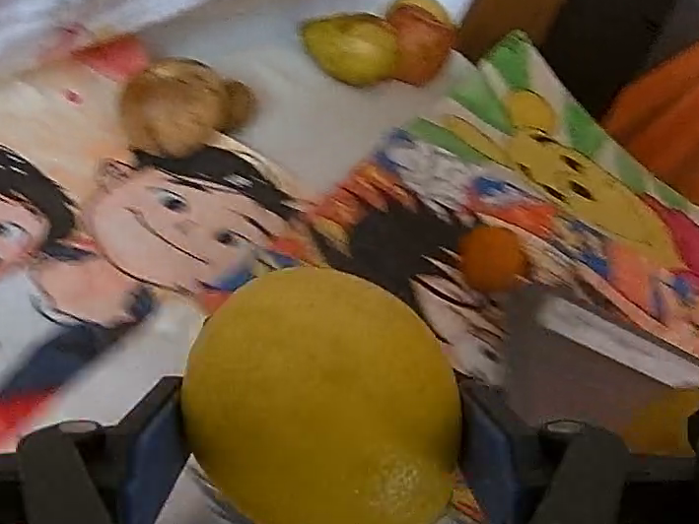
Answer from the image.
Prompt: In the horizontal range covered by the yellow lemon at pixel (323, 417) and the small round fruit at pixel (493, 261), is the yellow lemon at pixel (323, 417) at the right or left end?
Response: Left.

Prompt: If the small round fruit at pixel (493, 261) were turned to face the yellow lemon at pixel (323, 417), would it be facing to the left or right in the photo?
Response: Left.

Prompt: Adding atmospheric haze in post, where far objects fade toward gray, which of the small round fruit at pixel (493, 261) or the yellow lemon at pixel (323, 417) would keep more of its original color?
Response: The yellow lemon.

